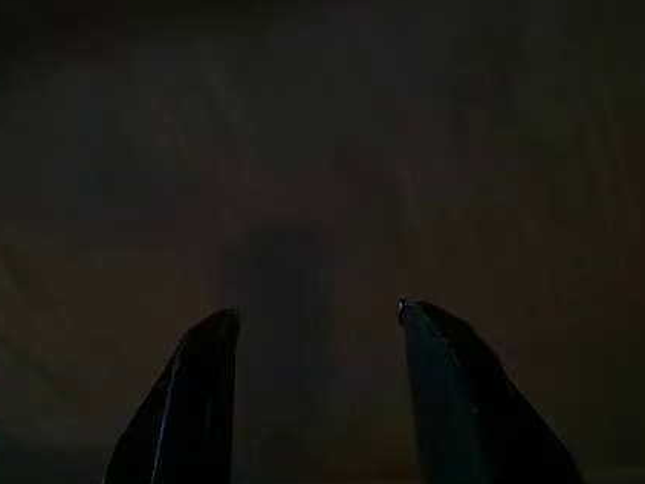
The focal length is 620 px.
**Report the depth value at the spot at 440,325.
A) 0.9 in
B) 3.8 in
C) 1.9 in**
B)

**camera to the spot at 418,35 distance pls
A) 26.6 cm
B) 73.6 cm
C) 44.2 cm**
A)

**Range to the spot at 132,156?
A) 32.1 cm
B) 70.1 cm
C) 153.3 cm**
A)

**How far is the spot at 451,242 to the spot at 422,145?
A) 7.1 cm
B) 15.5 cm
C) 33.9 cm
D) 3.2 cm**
A)

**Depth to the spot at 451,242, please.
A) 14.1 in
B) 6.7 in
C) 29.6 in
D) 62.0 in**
A)

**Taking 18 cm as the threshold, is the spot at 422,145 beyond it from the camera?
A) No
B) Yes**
B)

